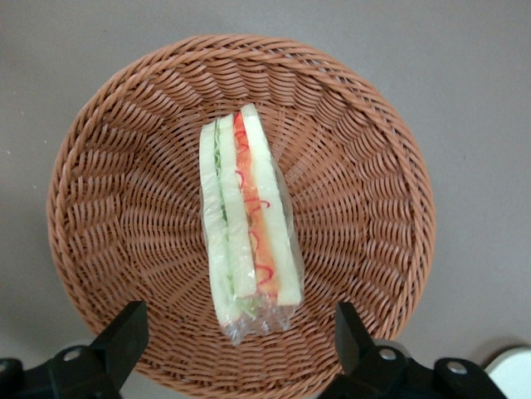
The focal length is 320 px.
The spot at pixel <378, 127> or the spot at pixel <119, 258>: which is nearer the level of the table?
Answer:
spot at pixel <119, 258>
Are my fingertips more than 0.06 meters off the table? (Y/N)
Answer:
Y
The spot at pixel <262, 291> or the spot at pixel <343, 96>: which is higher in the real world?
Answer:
spot at pixel <262, 291>
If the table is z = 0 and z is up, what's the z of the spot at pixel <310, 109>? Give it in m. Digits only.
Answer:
0.021
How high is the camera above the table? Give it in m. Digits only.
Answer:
0.285
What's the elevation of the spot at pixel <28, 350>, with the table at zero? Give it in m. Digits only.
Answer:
0.000
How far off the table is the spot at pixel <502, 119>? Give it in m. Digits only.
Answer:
0.000
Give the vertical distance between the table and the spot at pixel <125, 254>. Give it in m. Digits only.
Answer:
0.015
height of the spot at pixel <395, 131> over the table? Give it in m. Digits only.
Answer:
0.056
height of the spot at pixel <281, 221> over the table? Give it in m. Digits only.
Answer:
0.102
